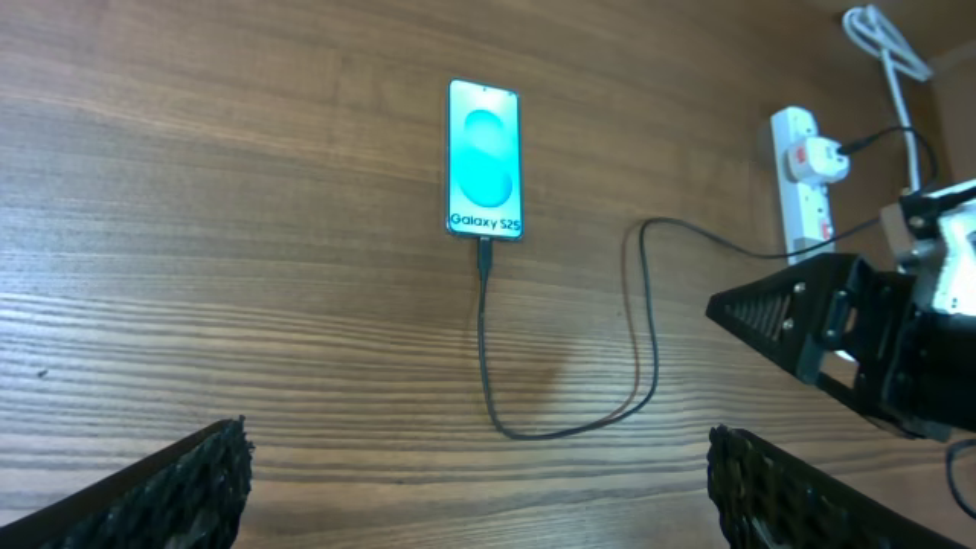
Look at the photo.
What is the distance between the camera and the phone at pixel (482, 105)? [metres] approx. 0.451 metres
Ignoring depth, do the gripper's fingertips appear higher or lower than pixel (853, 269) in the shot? lower
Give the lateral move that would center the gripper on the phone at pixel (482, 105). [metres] left: 0.006 metres
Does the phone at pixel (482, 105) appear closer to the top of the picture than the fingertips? yes
